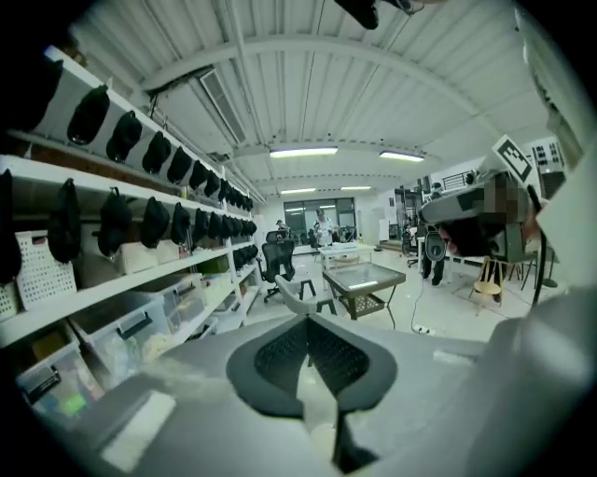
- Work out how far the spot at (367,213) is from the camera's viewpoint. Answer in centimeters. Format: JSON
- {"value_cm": 499.7}
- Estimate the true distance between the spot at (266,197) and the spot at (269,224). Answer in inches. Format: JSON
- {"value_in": 37.7}
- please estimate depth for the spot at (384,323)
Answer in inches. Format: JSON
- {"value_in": 50.6}
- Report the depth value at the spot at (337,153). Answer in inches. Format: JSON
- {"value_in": 109.5}
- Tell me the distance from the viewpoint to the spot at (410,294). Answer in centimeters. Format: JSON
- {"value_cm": 169.5}
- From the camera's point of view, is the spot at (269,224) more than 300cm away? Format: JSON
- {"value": true}
